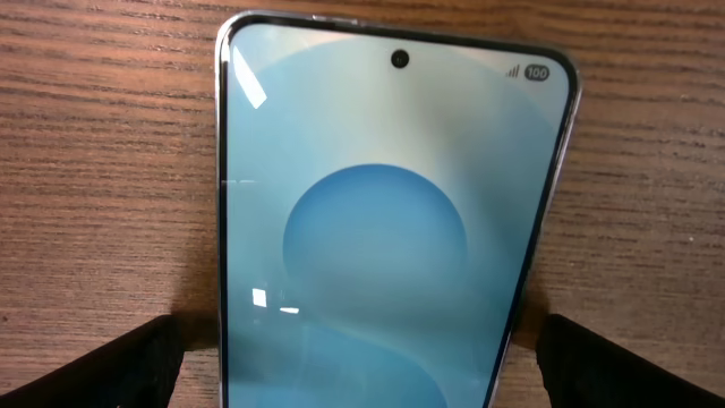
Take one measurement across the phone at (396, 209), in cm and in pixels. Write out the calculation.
True size ≈ 7.7 cm
Endpoints: (218, 209), (545, 209)
Size in pixels = 545 - 218 = 327 px
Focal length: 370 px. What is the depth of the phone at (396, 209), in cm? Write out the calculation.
Distance = focal length * true size / size in pixels = 370 * 7.7 / 327 = 8.7 cm
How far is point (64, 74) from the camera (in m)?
0.08
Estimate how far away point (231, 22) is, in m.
0.07
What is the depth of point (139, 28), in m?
0.07
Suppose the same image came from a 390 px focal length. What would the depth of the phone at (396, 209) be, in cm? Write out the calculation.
Distance = focal length * true size / size in pixels = 390 * 7.7 / 327 = 9.2 cm
